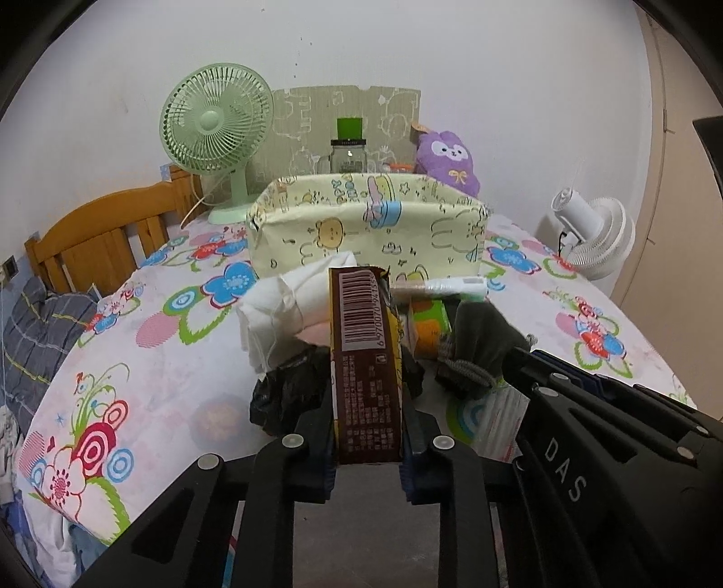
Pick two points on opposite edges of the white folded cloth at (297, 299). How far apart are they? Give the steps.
True span ≈ 4.2 cm
Opposite edges: (286, 273), (318, 345)
Span in pixels = √((318 − 286)² + (345 − 273)²) = 79 px
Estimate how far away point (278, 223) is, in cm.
17.8
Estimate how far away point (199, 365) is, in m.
0.192
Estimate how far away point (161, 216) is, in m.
0.570
